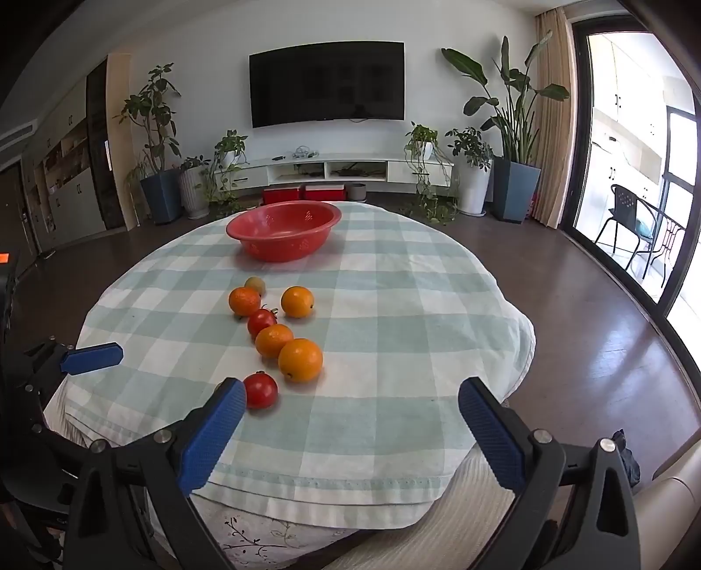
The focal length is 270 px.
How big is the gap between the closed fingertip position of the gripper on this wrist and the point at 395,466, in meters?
0.094

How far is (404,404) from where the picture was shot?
0.213 m

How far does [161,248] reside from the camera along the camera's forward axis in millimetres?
505

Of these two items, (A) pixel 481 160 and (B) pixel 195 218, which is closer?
(A) pixel 481 160

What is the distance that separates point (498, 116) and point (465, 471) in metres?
2.438

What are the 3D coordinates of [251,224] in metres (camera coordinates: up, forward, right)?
(0.152, 0.468, -0.189)

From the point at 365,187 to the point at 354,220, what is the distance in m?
1.812

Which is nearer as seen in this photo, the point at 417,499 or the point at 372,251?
the point at 417,499

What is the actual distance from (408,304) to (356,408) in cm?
15.2

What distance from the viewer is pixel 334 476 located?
0.532 ft

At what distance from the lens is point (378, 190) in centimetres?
236.8

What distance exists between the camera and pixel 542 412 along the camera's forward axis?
0.687 meters

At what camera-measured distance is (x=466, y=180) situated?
1886 mm

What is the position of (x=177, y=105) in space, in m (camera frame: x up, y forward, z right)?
(1.988, 1.688, -1.736)

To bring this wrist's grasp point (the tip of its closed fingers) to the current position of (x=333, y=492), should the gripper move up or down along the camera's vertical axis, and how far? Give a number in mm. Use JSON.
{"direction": "down", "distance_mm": 92}

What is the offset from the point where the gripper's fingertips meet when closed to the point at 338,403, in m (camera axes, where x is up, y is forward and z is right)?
(-0.047, 0.087, -0.012)

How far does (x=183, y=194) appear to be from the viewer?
201.6 cm

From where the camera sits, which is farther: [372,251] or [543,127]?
[543,127]

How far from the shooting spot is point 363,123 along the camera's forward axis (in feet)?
6.467

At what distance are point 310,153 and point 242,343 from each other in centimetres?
231.0

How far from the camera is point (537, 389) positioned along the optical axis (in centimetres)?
76.3

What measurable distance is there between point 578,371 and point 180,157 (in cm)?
339.4

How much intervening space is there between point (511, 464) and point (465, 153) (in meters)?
2.325

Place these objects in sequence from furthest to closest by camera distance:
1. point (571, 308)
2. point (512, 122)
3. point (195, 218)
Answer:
point (195, 218) > point (512, 122) > point (571, 308)

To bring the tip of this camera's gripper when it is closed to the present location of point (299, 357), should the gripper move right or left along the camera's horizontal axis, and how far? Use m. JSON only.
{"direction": "left", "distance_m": 0.045}

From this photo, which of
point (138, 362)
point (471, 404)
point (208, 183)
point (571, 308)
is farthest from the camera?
point (208, 183)

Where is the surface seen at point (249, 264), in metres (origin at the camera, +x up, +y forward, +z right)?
(0.066, 0.412, -0.166)
